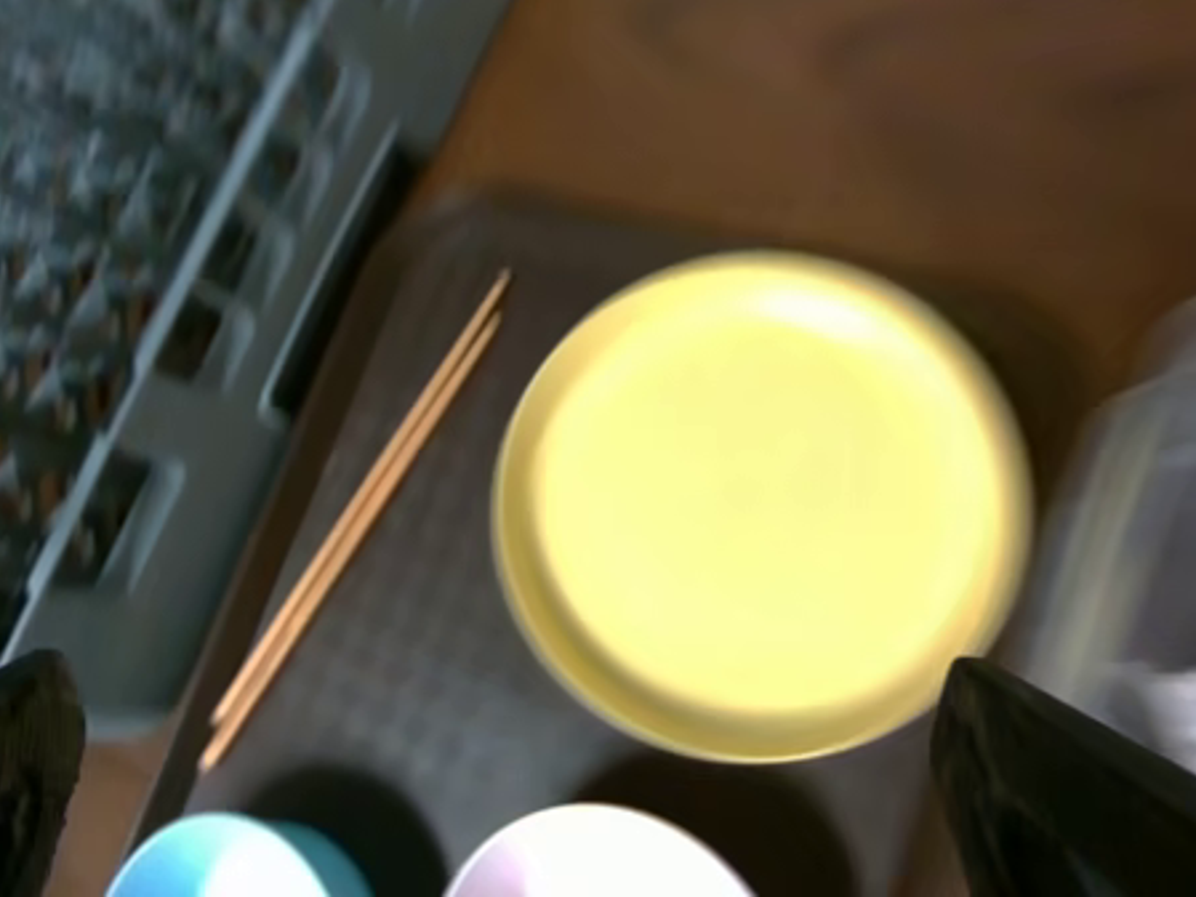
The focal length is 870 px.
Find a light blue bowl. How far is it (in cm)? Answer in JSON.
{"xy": [222, 855], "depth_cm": 36.2}
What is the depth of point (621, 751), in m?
0.331
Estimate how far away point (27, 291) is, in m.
0.496
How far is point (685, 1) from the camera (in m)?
0.412
